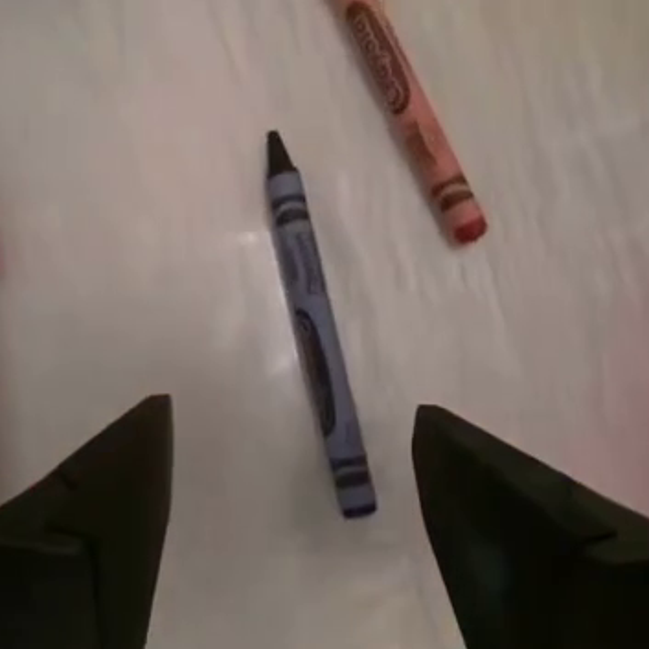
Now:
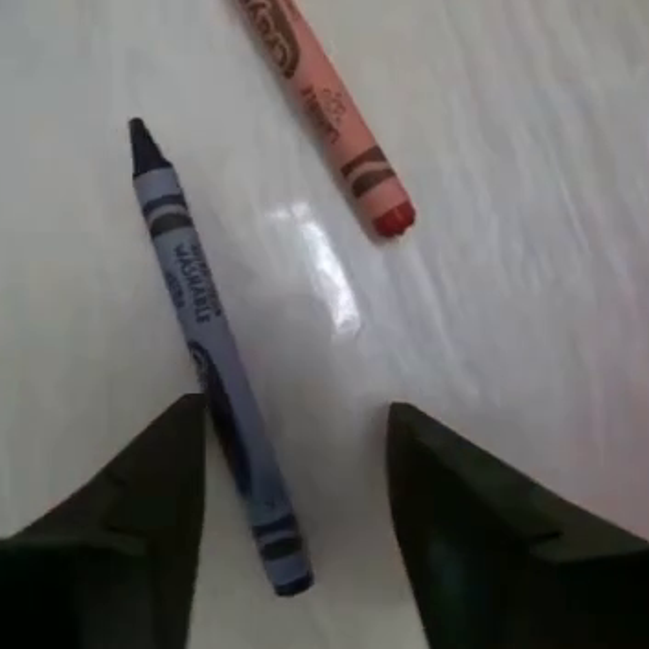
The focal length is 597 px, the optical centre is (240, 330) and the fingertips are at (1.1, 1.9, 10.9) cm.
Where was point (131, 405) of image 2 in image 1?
[243, 362]
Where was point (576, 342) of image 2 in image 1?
[595, 342]
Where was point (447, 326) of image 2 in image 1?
[502, 319]
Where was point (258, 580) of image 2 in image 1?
[331, 502]
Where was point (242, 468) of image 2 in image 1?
[329, 413]
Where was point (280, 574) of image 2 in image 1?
[348, 500]
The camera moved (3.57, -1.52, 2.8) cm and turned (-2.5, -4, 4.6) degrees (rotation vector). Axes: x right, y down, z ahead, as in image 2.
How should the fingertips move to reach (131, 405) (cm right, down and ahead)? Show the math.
Same point in image 1: (243, 362)
Lens distortion: small
With the camera's turn undone = (243, 362) rotated by (2.5, 4, -4.6) degrees = (286, 334)
Disparity in x = 286 - 131 = 155 px
Pixels from centre = 286 - 240 = 46 px
Depth = (focal length × move right - pixels from centre × move ahead) / disparity = (597 × 3.57 - 46 × 2.8) / 155 = (2131.29 - 128.8) / 155 = 2002.49 / 155 = 12.9 cm
Right of the camera = (x - centre x) × depth / focal length = (131 - 240) × 12.9 / 597 = -2.4 cm
Down from the camera = (y - centre y) × depth / focal length = (405 - 330) × 12.9 / 597 = 1.6 cm
Offset = (right, down, depth) - fingertips = (-2.4, 1.6, 12.9) - (1.1, 1.9, 10.9) = (-3.5, -0.3, 2.0) cm
Would the fingertips close on that exact spot? no
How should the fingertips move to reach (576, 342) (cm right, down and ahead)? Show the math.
Same point in image 1: (595, 342)
Lens distortion: small
With the camera's turn undone = (595, 342) rotated by (2.5, 4, -4.6) degrees = (653, 284)
Disparity in x = 653 - 576 = 77 px
Pixels from centre = 653 - 240 = 413 px
Depth = (focal length × move right - pixels from centre × move ahead) / disparity = (597 × 3.57 - 413 × 2.8) / 77 = (2131.29 - 1156.4) / 77 = 974.89 / 77 = 12.7 cm
Right of the camera = (x - centre x) × depth / focal length = (576 - 240) × 12.7 / 597 = 7.1 cm
Down from the camera = (y - centre y) × depth / focal length = (342 - 330) × 12.7 / 597 = 0.3 cm
Offset = (right, down, depth) - fingertips = (7.1, 0.3, 12.7) - (1.1, 1.9, 10.9) = (6.0, -1.6, 1.8) cm
Would the fingertips close on that exact spot? no
